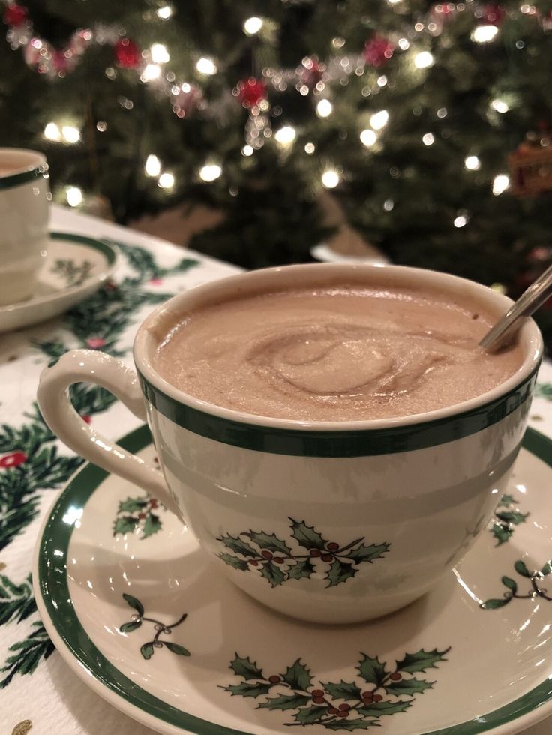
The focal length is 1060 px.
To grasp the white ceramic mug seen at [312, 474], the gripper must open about 9 centimetres.
